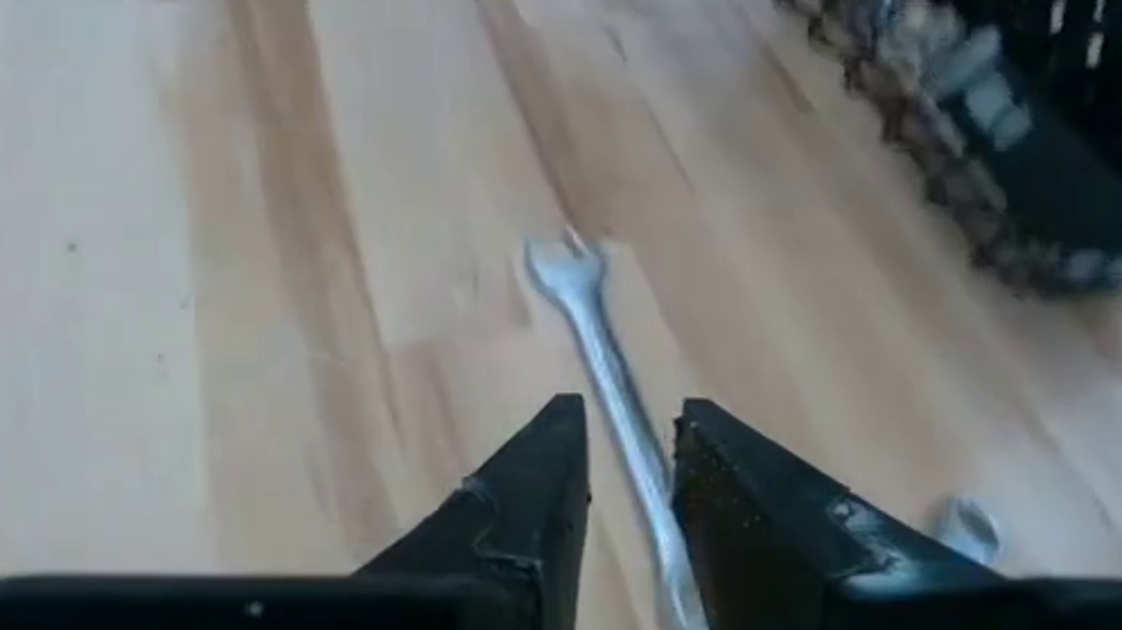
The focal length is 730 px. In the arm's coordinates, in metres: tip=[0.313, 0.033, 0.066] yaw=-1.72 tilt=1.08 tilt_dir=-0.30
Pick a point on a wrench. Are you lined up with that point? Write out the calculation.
Wrench: pixel (563, 265)
Where the gripper would land if it went straight down: (520, 596)
Gap right in the picture ≈ 0.009 m
Gap up in the picture ≈ 0.102 m
Picture right, in the arm's axes = (cos(yaw), sin(yaw)) = (cos(-1.72), sin(-1.72)) = (-0.149, -0.989)
Picture up, in the arm's axes = (-sin(yaw), cos(yaw)) = (0.989, -0.149)
Move = gap right * picture right + gap up * picture up = 0.009 * (-0.149, -0.989) + 0.102 * (0.989, -0.149) = (0.100, -0.024) m
Goal = tip + move = (0.313, 0.033) + (0.100, -0.024) = (0.413, 0.009) m
Distance to move = sqrt(0.100^2 + (-0.024)^2) = 0.103 m
Lined up (within 0.02 m)? 0.103 >= 0.02, so no
